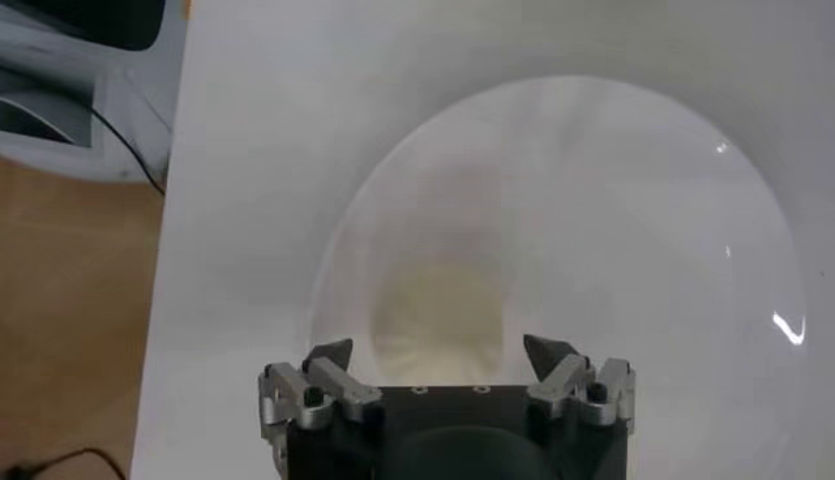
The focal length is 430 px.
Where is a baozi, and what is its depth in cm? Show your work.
Location: (437, 315)
Endpoints: (372, 322), (501, 322)
Span in the image = 501 - 372 = 129 px
Physical span ≈ 7.9 cm
Distance = focal length × physical span / span in the image = 430 × 7.9 / 129 = 26.3 cm
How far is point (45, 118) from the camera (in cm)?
70.4
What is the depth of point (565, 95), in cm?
24.8
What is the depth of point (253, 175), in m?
0.245
